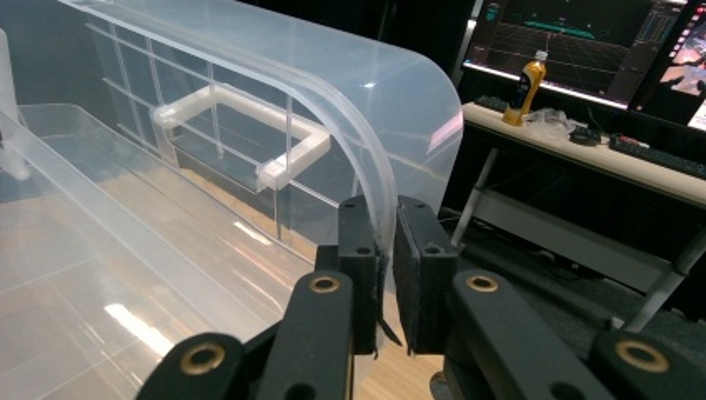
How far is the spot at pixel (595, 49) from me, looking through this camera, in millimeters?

Around 1189 mm

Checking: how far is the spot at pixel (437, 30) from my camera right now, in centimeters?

Around 155.1 cm

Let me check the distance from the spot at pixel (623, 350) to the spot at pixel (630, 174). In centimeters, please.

Around 106.5 cm

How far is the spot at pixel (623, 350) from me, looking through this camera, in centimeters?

Around 5.5 cm

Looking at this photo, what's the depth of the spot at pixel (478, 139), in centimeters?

Around 97.8 cm

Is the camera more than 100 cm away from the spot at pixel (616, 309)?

Yes

